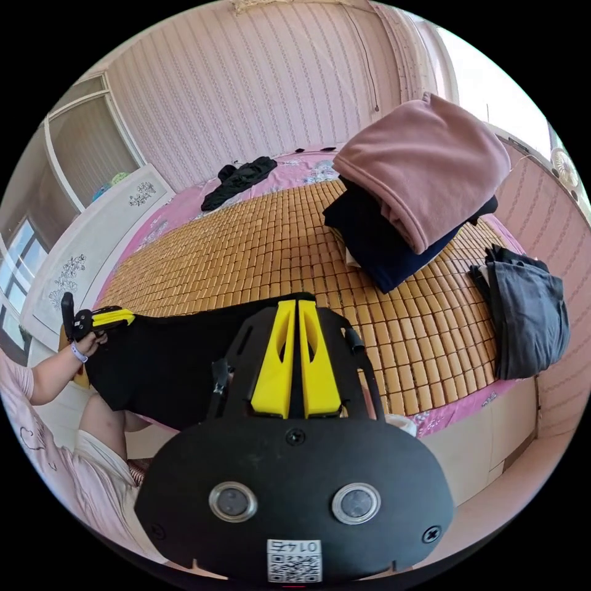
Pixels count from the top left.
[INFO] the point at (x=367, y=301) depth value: 0.350 m
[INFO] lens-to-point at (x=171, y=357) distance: 0.370 m
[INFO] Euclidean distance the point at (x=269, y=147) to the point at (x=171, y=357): 2.083 m
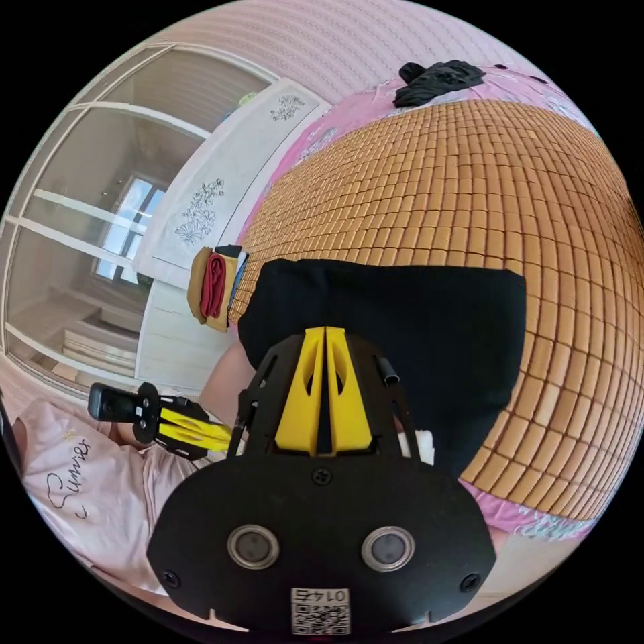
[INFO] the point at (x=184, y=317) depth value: 1.193 m
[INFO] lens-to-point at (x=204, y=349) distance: 1.367 m
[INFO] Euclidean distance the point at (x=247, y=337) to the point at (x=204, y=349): 1.164 m
